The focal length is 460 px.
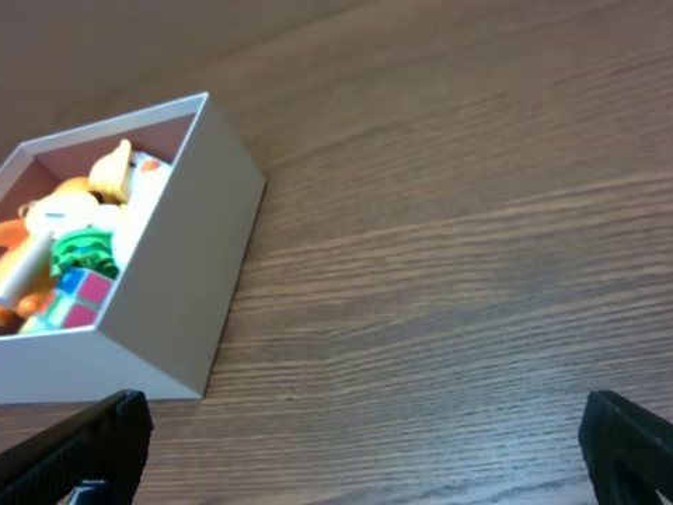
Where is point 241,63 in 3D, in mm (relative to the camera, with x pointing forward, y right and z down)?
(568, -116, -234)

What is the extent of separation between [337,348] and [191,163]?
0.149m

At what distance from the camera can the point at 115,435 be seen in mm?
86

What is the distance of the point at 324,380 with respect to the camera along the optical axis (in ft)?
0.862

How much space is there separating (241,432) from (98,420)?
0.194m

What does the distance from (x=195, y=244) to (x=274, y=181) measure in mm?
123

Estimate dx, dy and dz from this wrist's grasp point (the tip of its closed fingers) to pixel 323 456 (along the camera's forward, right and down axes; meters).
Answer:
(0.142, -0.011, 0.071)

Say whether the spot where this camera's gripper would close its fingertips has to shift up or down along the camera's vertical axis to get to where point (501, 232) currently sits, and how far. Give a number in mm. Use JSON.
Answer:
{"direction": "up", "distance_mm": 47}

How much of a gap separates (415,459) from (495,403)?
0.048m

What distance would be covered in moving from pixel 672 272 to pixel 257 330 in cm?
24.3

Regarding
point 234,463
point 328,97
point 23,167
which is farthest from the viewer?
point 328,97

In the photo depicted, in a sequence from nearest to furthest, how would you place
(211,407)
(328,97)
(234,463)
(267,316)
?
(234,463) < (211,407) < (267,316) < (328,97)

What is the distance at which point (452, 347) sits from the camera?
246mm

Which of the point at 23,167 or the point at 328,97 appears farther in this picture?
the point at 328,97

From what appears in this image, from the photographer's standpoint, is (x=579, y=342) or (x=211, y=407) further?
(x=211, y=407)

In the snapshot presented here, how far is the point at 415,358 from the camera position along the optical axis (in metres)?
0.250

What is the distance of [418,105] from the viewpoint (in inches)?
15.29

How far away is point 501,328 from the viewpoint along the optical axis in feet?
0.795

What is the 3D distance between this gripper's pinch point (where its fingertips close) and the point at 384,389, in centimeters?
15.8

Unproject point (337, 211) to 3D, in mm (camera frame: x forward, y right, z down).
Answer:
(345, 1, -31)

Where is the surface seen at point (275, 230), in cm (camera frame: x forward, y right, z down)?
(35.6, -4.7, -1.7)

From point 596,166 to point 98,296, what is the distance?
32.1 cm

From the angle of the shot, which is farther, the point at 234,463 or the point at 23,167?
the point at 23,167

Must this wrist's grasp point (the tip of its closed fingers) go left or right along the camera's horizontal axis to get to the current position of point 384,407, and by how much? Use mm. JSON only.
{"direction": "right", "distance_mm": 21}

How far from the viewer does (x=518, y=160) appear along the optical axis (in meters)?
0.311

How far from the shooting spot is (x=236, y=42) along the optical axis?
608 mm

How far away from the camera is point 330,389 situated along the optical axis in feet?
0.845
